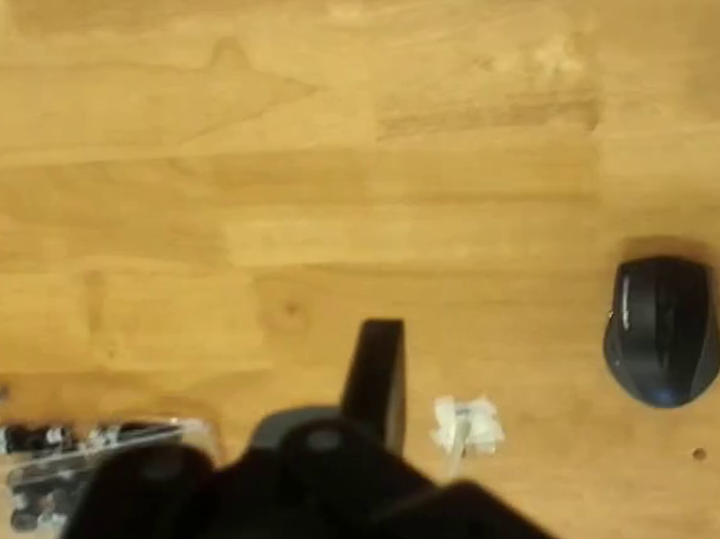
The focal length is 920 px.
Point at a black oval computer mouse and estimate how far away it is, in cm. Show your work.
Position in the image: (660, 335)
Endpoints: (663, 255), (663, 408)
Span in pixels = 408 - 255 = 153 px
Actual span ~ 9.2 cm
Depth = focal length * actual span / span in pixels = 920 * 9.2 / 153 = 55.3 cm
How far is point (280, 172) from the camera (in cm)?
57.5
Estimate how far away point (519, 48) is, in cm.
52.4
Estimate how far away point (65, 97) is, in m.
0.58
